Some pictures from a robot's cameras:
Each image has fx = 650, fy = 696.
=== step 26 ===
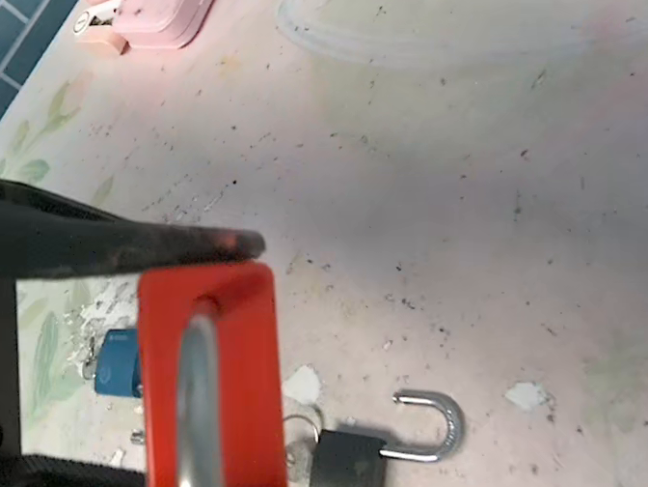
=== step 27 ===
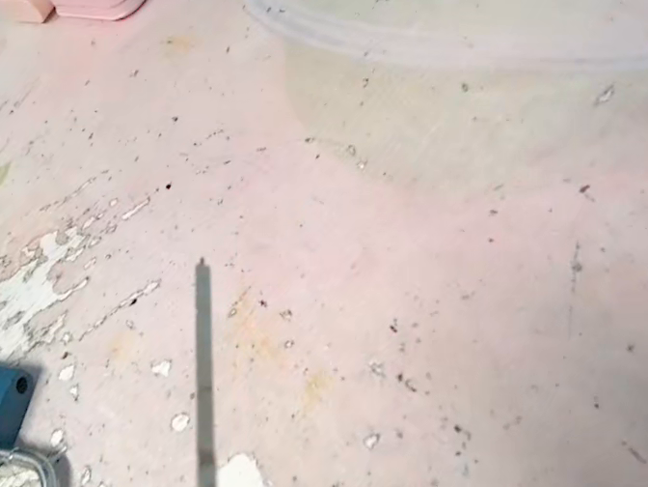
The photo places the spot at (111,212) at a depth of 30.4 centimeters.
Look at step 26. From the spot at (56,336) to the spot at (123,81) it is 20.8 centimeters.
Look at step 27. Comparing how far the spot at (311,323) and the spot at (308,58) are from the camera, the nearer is the spot at (311,323).
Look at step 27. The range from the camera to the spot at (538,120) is 24.7 centimeters.
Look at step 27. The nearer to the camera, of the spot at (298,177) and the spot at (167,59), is the spot at (298,177).
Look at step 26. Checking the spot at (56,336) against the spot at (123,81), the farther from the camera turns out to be the spot at (123,81).
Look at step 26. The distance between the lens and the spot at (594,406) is 26.4 centimeters.
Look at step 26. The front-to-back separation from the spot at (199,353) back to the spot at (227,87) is 35.5 centimeters.
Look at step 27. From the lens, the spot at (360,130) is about 27.5 centimeters away.
